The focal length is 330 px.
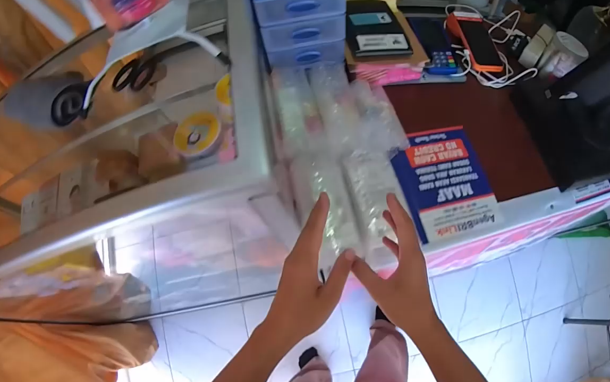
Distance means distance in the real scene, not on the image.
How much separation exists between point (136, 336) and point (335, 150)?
3.997 ft

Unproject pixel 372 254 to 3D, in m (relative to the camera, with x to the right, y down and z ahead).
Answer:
(0.100, 0.091, 0.467)

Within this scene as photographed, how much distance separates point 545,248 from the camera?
3.806 feet

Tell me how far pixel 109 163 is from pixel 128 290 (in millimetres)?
910

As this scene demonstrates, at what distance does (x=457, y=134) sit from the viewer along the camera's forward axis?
1.825ft

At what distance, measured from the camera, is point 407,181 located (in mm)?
525

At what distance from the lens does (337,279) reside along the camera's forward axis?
12.37 inches

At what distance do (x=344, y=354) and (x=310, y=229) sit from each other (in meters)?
0.978

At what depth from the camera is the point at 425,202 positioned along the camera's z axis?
0.509m

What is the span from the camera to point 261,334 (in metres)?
0.310

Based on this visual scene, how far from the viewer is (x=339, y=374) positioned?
3.525 feet

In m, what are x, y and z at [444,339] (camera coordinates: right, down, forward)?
(0.148, 0.150, 0.294)

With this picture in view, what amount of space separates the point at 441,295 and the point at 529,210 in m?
0.809

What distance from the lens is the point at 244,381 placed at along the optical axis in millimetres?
300

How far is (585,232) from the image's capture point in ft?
3.660

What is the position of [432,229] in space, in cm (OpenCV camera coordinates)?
(20.2, 5.6, 48.7)
